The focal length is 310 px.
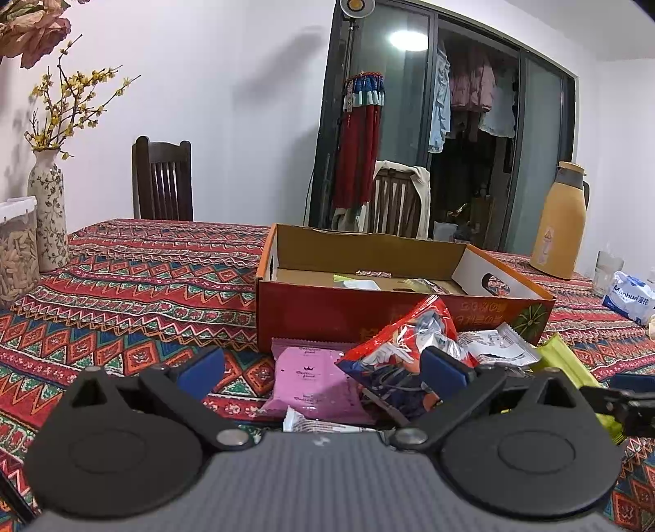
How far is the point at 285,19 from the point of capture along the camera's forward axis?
1.50 metres

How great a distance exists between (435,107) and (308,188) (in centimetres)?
137.4

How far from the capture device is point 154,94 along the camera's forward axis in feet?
2.47

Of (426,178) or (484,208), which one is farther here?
(484,208)

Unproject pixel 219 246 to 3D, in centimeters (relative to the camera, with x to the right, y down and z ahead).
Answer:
(-19.2, -5.0, 54.0)

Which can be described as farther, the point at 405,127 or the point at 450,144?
the point at 450,144

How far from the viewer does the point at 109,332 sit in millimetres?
242

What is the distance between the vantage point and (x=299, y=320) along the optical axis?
250 mm

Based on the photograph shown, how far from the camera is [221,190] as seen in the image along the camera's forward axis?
1.77m

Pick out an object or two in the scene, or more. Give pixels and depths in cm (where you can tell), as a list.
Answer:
- open orange cardboard box [320,310]: 24.7 cm
- long yellow-green packet [564,360]: 20.6 cm
- clear storage jar [16,253]
- pink packet [306,381]: 20.5 cm
- yellow thermos jug [558,221]: 61.2 cm
- flowered vase [49,213]

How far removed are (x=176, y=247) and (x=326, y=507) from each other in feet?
1.79

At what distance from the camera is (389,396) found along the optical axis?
168 millimetres

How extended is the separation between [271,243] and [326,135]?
5.177 feet

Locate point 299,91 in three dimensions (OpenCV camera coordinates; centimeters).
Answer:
(-15.6, -116.4, 171.0)

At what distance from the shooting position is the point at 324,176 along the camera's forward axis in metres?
1.76

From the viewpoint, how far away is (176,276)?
39.3cm

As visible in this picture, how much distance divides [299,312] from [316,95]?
189.0cm

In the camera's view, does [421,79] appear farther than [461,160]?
No
